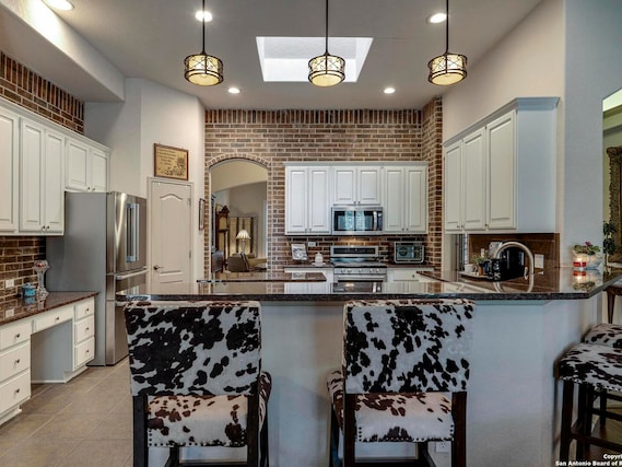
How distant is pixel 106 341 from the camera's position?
12.2 feet

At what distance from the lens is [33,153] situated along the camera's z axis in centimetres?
308

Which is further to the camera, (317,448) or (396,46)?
(396,46)

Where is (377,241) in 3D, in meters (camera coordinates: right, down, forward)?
(1.00, 0.11, 5.69)

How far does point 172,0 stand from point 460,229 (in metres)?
3.36

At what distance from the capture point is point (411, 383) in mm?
1340

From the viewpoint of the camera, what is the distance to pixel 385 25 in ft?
11.0

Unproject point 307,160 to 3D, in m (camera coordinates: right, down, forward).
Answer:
(-0.05, -1.09, 5.59)

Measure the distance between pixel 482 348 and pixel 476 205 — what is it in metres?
1.98

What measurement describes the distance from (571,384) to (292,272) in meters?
3.12

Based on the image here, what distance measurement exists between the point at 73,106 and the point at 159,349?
4.09 metres

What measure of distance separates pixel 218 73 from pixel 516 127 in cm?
226

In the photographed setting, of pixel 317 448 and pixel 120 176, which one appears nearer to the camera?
pixel 317 448

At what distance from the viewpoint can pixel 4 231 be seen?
2795 mm

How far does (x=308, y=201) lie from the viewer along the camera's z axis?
211 inches

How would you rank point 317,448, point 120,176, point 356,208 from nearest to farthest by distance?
1. point 317,448
2. point 120,176
3. point 356,208

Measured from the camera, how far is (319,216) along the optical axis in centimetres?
536

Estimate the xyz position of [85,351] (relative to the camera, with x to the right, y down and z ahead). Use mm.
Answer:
(-2139, 1120, 3497)

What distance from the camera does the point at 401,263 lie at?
5.38 meters

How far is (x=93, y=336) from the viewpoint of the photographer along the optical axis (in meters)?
3.65

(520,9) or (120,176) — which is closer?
(520,9)

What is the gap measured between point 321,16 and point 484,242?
2.79 metres

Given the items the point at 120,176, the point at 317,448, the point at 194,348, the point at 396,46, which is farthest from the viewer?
the point at 120,176
